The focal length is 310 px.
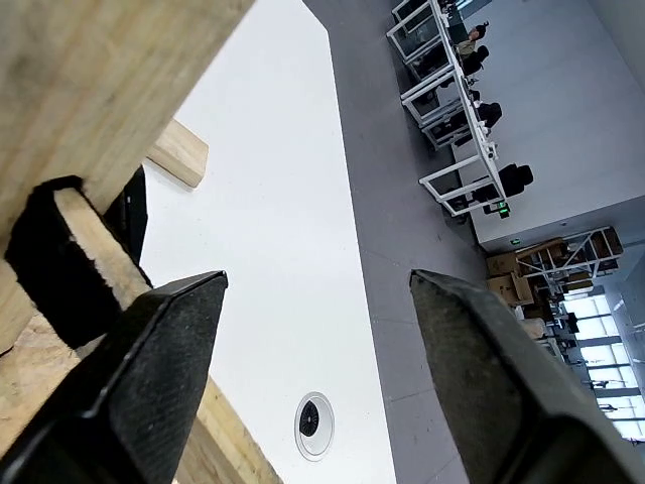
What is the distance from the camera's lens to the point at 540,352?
0.184 ft

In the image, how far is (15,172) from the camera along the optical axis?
62 mm

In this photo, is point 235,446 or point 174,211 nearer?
point 235,446

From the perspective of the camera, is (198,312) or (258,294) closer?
(198,312)

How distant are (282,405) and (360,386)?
107 millimetres

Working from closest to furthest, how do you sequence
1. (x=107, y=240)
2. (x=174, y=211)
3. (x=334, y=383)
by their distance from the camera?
(x=107, y=240)
(x=174, y=211)
(x=334, y=383)

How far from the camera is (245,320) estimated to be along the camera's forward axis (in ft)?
0.786

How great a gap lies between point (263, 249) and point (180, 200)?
0.079 m

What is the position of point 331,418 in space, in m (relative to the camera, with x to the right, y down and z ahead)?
(0.011, 0.143, 0.279)

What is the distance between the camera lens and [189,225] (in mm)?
225

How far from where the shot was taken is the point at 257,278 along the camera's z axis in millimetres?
260

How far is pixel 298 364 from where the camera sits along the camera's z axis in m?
0.269

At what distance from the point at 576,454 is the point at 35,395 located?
0.192m

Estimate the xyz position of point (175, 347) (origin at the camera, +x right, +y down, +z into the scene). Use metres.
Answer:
(-0.031, 0.019, 0.067)

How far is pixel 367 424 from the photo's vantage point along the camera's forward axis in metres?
0.314

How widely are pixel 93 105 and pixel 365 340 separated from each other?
0.330 m

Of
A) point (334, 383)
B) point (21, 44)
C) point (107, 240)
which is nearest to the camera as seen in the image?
point (21, 44)

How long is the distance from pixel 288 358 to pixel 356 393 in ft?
0.323

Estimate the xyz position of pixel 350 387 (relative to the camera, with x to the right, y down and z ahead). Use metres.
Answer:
(0.031, 0.128, 0.311)

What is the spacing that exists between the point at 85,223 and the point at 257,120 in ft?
0.927

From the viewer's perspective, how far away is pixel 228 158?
0.273m

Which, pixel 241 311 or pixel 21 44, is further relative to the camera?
pixel 241 311

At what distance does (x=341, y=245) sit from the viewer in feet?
1.215
